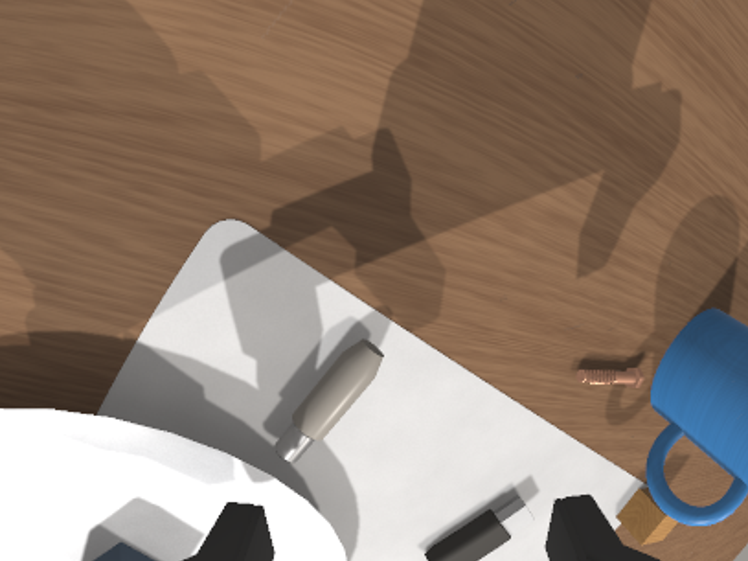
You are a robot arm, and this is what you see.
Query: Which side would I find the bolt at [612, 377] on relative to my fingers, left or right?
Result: Right, as far as I can tell.
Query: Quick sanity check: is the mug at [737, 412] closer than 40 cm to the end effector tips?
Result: Yep
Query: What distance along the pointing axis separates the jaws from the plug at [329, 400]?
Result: 1 in in the pointing direction.
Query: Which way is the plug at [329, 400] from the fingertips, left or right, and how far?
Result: I'd say 1 in left.
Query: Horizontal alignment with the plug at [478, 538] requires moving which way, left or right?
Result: My answer: right.
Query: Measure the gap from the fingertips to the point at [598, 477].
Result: Estimated at 7 in.
